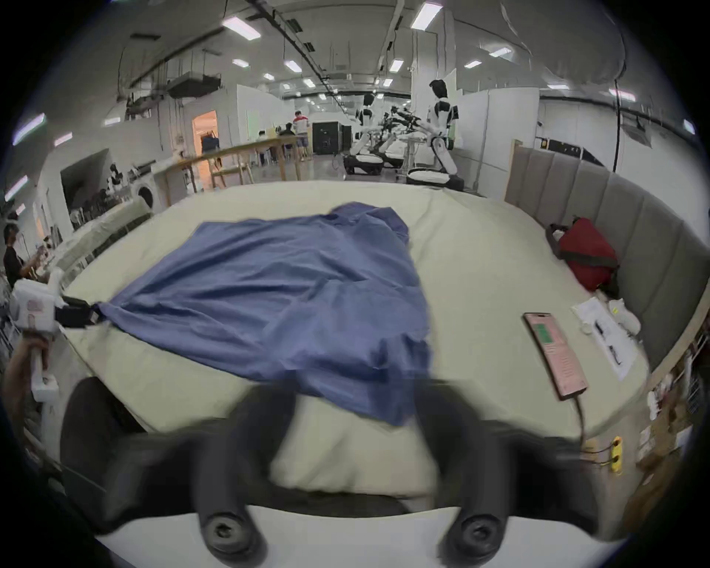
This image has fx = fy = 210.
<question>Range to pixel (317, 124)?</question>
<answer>6032 millimeters</answer>
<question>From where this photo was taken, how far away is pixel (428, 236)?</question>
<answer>486 millimeters</answer>
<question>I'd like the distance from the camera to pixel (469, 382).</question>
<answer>204 millimeters</answer>
